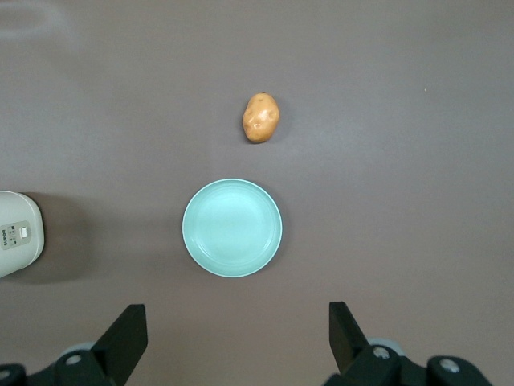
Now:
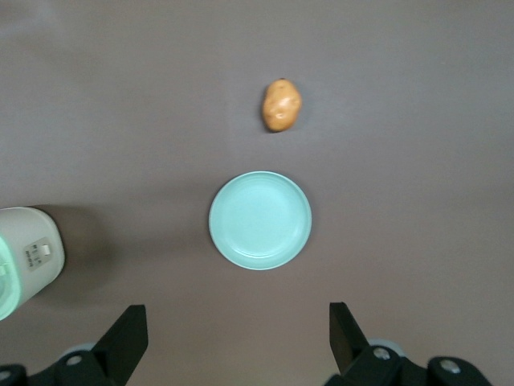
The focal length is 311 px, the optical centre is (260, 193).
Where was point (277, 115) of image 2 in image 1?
[254, 125]
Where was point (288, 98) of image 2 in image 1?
[266, 110]
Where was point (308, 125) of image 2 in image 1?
[288, 139]
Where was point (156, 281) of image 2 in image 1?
[127, 277]
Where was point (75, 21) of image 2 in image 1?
[82, 29]
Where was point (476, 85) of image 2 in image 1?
[459, 114]
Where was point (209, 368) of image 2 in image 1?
[169, 374]
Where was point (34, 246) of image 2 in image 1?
[12, 227]
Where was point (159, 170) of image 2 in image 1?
[141, 170]
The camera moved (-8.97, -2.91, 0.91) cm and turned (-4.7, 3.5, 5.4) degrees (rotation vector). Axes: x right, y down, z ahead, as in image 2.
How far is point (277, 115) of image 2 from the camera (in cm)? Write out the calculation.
Same point in image 1: (254, 125)
Lens distortion: small
With the camera's turn undone = (254, 125) rotated by (4.7, -3.5, -5.4) degrees = (227, 99)
Parallax in x = 227 - 277 = -50 px
Pixels from centre = 227 - 260 = -33 px
Depth = (focal length × move right - pixels from centre × move ahead) / parallax = (311 × (-8.97) - (-33) × 0.91) / (-50) = (-2789.67 - (-30.03)) / (-50) = -2759.64 / (-50) = 55.2 cm
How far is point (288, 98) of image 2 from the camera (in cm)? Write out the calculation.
Same point in image 1: (266, 110)
Lens distortion: small
With the camera's turn undone = (266, 110) rotated by (4.7, -3.5, -5.4) degrees = (238, 83)
Parallax in x = 238 - 288 = -50 px
Pixels from centre = 238 - 260 = -22 px
Depth = (focal length × move right - pixels from centre × move ahead) / parallax = (311 × (-8.97) - (-22) × 0.91) / (-50) = (-2789.67 - (-20.02)) / (-50) = -2769.65 / (-50) = 55.4 cm
